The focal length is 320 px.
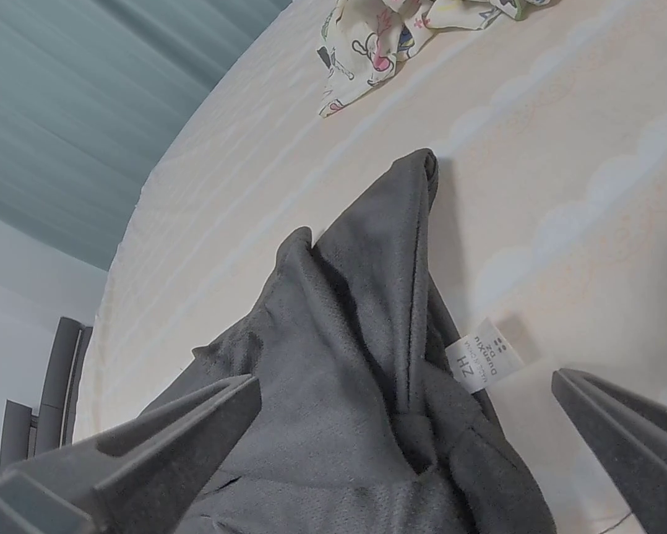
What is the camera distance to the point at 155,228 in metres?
0.686

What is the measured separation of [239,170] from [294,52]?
0.816 ft

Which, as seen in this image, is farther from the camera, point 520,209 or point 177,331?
point 177,331

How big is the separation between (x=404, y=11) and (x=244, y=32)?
137.6 centimetres

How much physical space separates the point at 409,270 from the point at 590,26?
0.168 metres

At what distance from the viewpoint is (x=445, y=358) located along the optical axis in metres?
0.116

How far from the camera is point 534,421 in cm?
9.0

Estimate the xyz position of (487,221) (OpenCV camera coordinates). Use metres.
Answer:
(0.066, -0.019, 0.127)

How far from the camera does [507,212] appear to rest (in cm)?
12.1

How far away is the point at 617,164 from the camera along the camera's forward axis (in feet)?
0.292

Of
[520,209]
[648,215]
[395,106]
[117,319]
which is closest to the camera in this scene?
[648,215]

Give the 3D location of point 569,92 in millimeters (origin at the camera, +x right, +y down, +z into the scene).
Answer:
(110, -81, 111)

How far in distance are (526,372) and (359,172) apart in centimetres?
15.6

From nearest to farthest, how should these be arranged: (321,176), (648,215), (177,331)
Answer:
(648,215) → (321,176) → (177,331)

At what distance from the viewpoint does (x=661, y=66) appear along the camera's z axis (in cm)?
7.7

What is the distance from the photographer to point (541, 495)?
7.9cm

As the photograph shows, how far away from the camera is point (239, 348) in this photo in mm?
210

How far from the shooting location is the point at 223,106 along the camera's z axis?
2.326 ft

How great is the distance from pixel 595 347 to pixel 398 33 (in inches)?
9.85

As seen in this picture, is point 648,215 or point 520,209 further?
point 520,209

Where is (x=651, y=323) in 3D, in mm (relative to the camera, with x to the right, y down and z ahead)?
(97, 22, 70)

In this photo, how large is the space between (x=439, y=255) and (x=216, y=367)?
6.76 inches

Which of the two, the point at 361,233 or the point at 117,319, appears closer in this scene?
the point at 361,233
